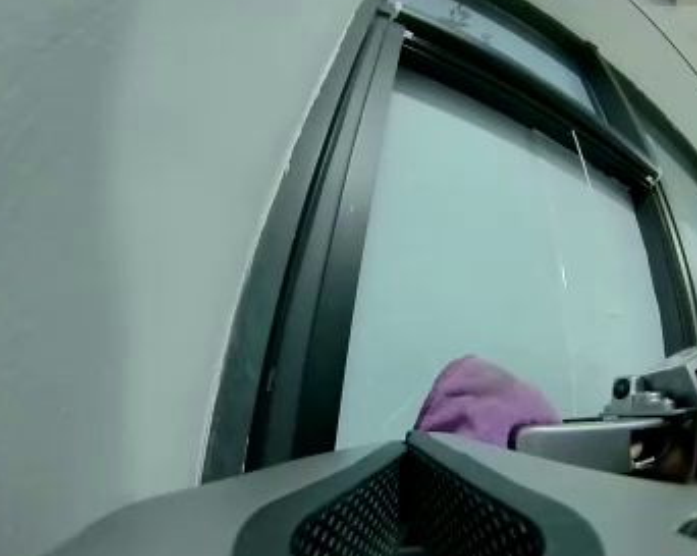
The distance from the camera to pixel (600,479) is 2.2in.
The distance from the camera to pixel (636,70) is 37.0in.
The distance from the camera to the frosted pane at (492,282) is 17.2in.
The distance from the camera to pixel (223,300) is 10.8in.
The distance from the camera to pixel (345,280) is 11.7in.
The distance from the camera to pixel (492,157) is 21.4in.
